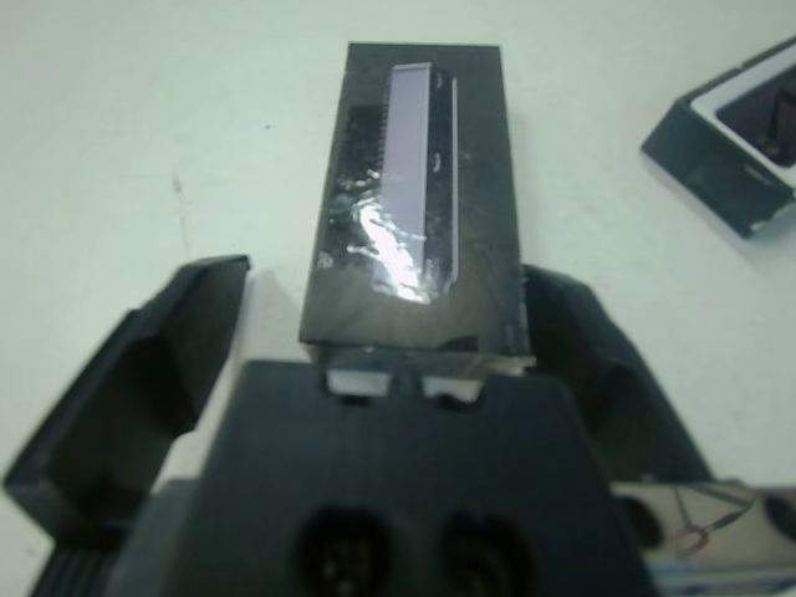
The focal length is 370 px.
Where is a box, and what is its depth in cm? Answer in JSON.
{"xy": [416, 273], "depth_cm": 9.0}
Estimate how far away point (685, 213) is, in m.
0.123
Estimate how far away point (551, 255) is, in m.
0.119
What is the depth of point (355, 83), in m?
0.123
